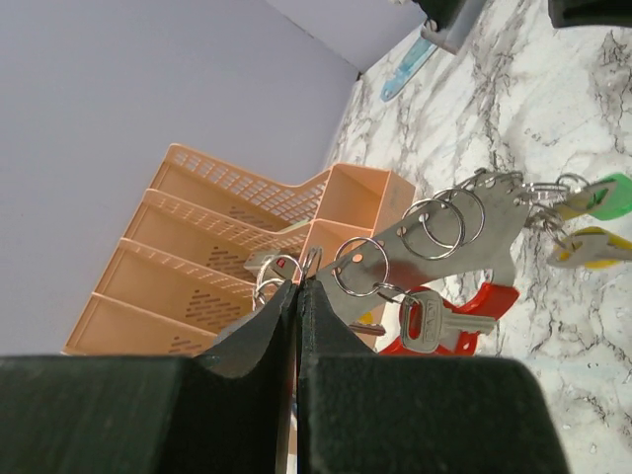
Which is closer: the surface at 408,318, the surface at 117,85?
Answer: The surface at 408,318
Which is closer: the surface at 360,300, the surface at 364,82?
Answer: The surface at 360,300
Which is closer: the surface at 61,330, the surface at 506,207?
Answer: The surface at 506,207
Depth estimate for the surface at 396,163, please. Roughly is fine.
Answer: 549 mm
